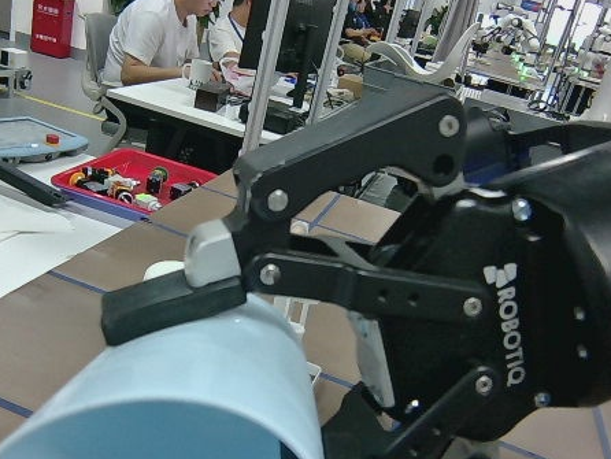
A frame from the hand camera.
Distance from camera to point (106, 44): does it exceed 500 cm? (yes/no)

no

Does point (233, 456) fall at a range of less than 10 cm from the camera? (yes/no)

no

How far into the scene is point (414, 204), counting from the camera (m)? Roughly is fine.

The depth is 0.18 m.

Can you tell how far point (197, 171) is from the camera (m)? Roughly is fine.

Its depth is about 1.42 m.

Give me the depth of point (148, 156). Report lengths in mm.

1453 mm.

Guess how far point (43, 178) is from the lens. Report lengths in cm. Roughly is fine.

125 cm from the camera.

